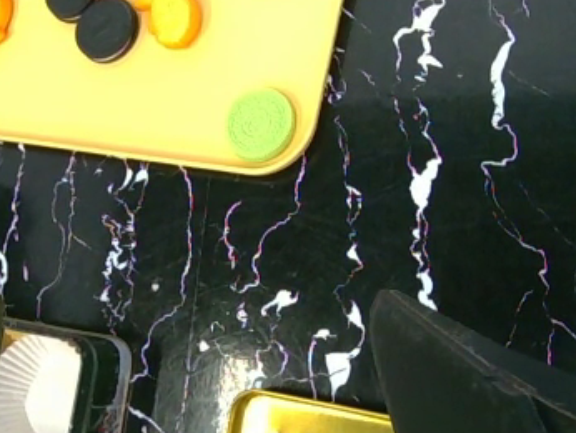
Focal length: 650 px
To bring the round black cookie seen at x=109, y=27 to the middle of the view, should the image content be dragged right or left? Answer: Right.
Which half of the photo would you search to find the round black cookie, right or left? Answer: Left.
